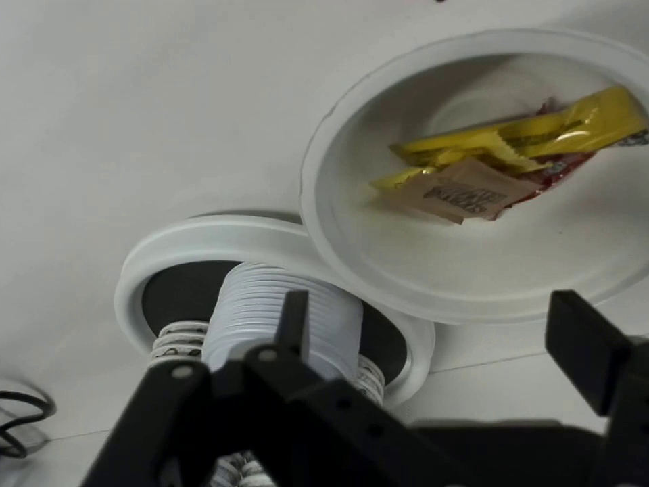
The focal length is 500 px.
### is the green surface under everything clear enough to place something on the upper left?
The surface is white or pale grey, not green, and the upper left looks clear.

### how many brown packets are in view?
Just one

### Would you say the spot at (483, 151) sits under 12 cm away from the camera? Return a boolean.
false

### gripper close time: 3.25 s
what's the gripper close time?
3.25 s

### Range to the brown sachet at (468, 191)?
21.4 cm

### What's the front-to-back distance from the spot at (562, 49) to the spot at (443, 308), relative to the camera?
10.9 cm

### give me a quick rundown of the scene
A white oval dish holding yellow, red and brown packets sits on a pale surface. Next to it is a white-rimmed holder with a dark inside and a stack of white ridged items. Black gripper parts cover much of the bottom of the frame, and a bit of black wire shows at the left edge.

